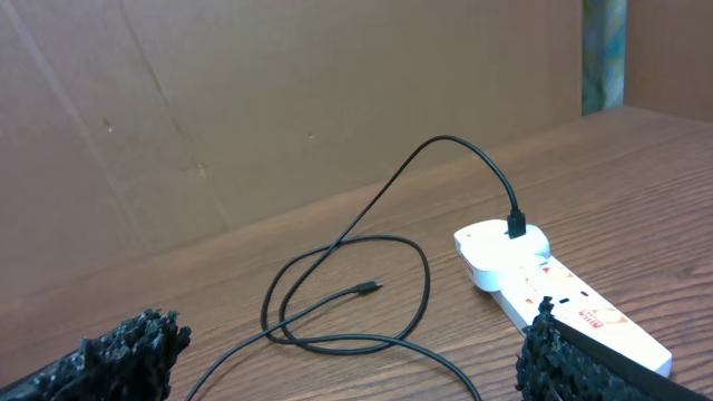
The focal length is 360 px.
depth from camera for the surface at column 595, row 133
Measure in centimeters.
Answer:
56.4 centimetres.
Quick one: depth of the surface at column 207, row 121, in centimeters?
Answer:
56.8 centimetres.
the depth at the surface at column 172, row 290, in centimeters?
Answer:
50.9 centimetres.
Work out how far the surface at column 538, row 187 is from the camera's viewpoint. Measure in centimeters.
Answer:
47.0 centimetres.
what is distance of the surface at column 351, row 211 to the camera
Measure in centimeters.
Answer:
56.5 centimetres.
